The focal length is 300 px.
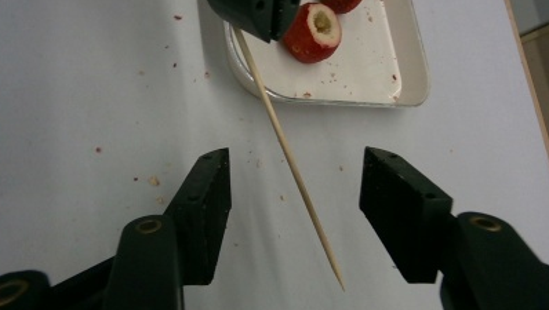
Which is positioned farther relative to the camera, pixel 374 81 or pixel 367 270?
pixel 374 81

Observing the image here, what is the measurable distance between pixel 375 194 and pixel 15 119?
0.12 m

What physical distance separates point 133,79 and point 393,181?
0.11 metres

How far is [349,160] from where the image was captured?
17.8cm

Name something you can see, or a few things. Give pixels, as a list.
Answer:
- thin wooden skewer (279, 134)

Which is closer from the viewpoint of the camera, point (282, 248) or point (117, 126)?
point (117, 126)

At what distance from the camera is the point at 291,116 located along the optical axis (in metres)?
0.16

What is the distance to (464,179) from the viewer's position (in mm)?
241

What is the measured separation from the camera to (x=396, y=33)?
0.22 m

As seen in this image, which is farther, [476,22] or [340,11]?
[476,22]

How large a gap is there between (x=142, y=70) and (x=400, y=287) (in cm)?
18.2

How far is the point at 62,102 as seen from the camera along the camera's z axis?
0.352ft

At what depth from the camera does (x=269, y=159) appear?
0.15 meters

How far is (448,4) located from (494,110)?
11.3 centimetres

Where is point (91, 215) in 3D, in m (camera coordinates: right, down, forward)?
(-0.065, 0.022, 0.106)

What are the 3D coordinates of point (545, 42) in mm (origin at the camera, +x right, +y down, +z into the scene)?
(1012, -423, 1120)

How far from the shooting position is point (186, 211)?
0.211 feet

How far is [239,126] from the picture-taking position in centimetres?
14.4
